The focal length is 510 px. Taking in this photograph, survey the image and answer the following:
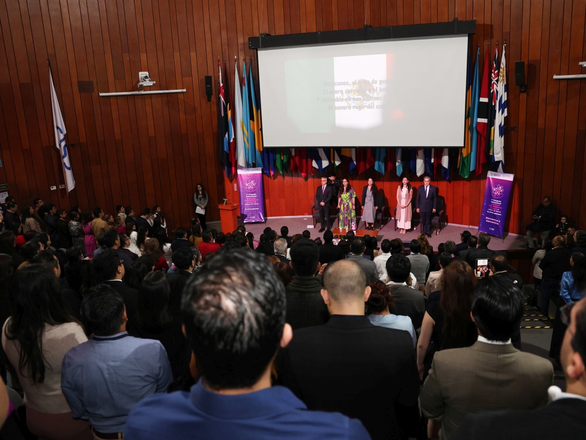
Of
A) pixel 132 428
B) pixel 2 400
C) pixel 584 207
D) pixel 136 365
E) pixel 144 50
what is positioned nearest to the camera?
pixel 132 428

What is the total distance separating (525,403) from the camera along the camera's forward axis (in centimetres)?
198

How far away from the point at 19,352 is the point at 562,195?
8.86 meters

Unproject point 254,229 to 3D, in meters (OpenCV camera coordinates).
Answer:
(-0.82, 0.20, 10.82)

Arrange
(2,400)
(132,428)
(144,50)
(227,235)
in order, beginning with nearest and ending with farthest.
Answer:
(132,428)
(2,400)
(227,235)
(144,50)

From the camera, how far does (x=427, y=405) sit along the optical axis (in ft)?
7.01

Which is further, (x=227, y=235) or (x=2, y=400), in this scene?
(x=227, y=235)

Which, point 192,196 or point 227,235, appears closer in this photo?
point 227,235

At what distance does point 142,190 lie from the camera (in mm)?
10850

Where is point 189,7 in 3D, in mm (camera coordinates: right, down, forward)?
(-2079, -4258, 10259)

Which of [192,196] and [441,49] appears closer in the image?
[441,49]

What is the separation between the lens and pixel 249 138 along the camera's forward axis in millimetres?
10808

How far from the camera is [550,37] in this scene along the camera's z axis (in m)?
8.48

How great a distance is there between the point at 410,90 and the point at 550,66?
7.76 ft

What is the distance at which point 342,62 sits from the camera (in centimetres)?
974

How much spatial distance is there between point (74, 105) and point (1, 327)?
7.55 meters

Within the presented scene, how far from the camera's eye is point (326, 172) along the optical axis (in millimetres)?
11086

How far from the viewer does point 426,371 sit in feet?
10.5

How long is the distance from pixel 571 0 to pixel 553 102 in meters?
1.62

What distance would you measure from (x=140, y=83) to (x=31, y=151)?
2565 mm

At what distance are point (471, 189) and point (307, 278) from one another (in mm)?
7804

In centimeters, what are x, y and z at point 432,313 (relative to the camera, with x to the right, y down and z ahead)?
(87, 59, 318)

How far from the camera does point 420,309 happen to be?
3849 mm
